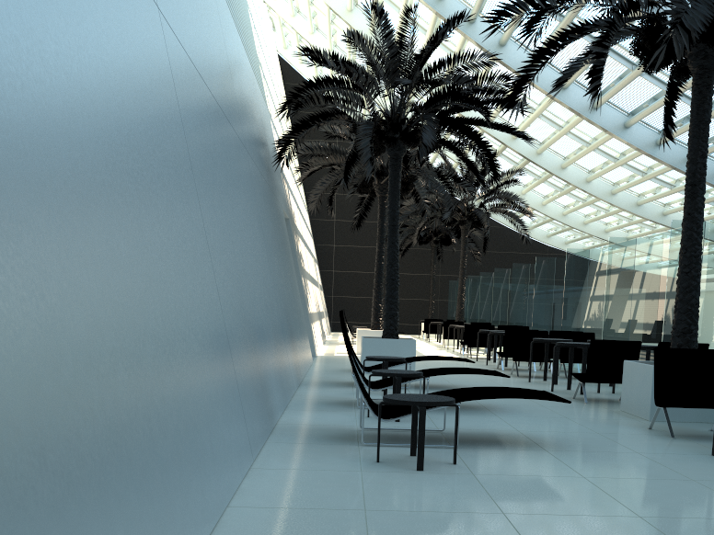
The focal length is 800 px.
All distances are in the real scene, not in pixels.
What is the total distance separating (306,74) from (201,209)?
35.0 m

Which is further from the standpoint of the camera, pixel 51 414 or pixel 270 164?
pixel 270 164

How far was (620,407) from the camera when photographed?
32.9ft

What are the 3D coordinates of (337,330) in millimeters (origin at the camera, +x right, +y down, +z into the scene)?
(-981, 3120, 39866)

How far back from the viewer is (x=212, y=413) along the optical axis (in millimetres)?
4686

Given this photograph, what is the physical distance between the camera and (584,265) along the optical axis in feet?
58.0

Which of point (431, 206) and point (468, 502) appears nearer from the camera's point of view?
point (468, 502)

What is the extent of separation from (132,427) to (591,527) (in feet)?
8.65

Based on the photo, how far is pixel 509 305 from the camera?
25948 millimetres

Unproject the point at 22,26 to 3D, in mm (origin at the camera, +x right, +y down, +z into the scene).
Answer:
(-1121, -793, 2916)

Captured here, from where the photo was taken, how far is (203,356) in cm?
483

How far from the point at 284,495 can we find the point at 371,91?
11.0 meters

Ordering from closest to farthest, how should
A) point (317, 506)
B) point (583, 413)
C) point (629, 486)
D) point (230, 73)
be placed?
point (317, 506) < point (629, 486) < point (583, 413) < point (230, 73)

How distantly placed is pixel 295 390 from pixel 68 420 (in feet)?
28.7

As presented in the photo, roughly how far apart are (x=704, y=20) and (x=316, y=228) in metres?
32.4

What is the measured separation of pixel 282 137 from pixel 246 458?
1011cm

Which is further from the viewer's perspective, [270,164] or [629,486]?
[270,164]

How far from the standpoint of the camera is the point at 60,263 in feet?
8.85

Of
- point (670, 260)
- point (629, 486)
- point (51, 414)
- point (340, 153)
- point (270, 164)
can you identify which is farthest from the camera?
point (340, 153)

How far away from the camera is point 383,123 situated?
15.6 meters

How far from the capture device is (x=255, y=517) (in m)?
4.29

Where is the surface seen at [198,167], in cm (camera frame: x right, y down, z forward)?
(-119, -73, 630)

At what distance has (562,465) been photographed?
6126mm
